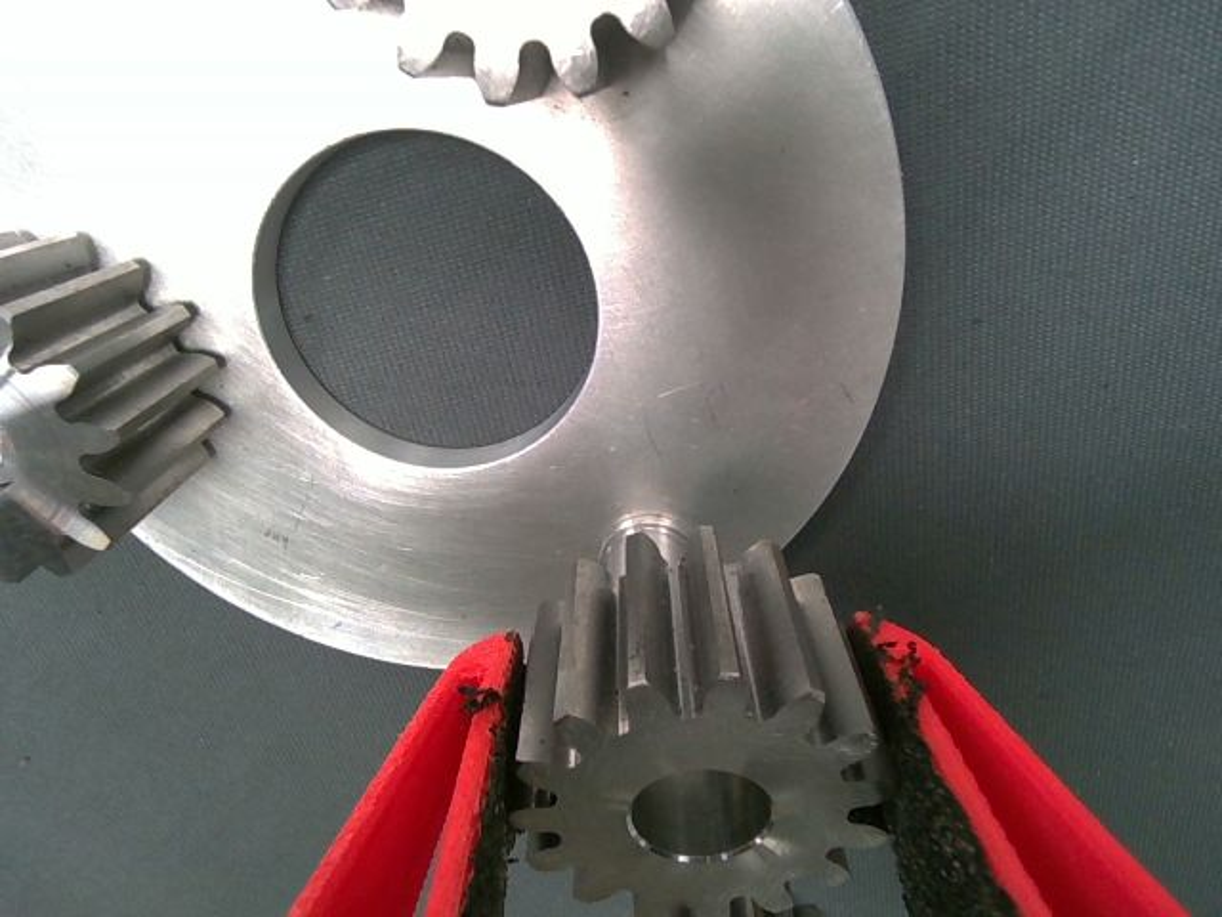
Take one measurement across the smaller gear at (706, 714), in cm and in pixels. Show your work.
Real span ≈ 3.6 cm
Edges: (524, 714), (869, 714)
Apparent span = 869 - 524 = 345 px
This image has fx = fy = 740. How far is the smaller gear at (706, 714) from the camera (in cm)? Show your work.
Distance = focal length * real span / apparent span = 740 * 3.6 / 345 = 7.7 cm
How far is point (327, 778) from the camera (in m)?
0.17
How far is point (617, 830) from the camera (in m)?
0.08
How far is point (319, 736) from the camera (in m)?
0.16
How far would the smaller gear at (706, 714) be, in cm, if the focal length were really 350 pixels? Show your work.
Distance = focal length * real span / apparent span = 350 * 3.6 / 345 = 3.7 cm
